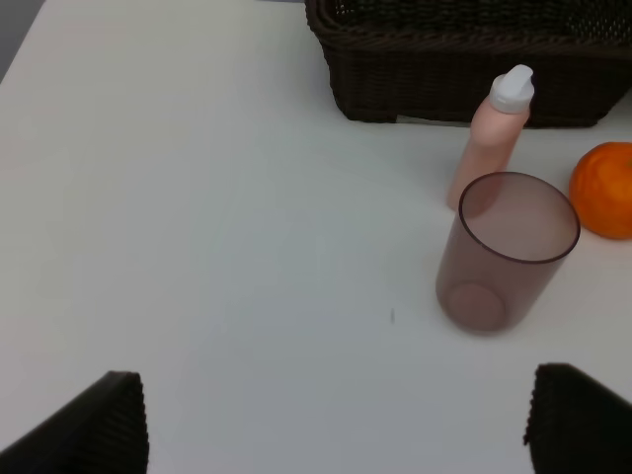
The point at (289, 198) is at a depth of 47.3 centimetres.
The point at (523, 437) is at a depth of 37.1 centimetres.
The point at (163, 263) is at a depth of 43.1 centimetres.
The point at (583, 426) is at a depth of 10.0 centimetres.
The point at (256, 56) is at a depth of 57.0 centimetres.
